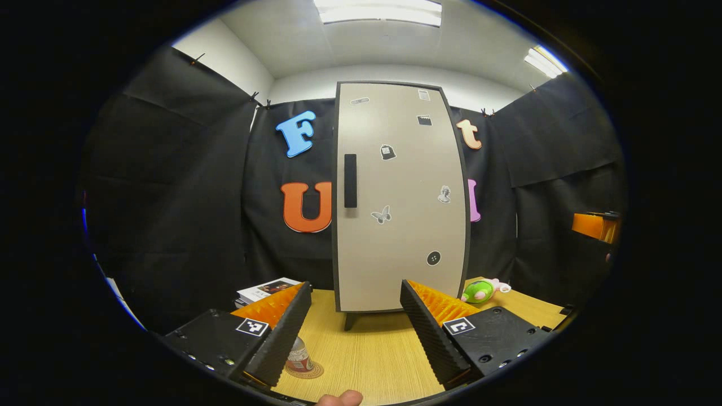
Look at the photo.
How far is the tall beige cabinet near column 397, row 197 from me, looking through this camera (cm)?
45.4
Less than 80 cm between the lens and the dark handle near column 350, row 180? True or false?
True.
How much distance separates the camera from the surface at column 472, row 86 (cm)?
118.2
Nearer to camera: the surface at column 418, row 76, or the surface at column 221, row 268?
surface at column 221, row 268
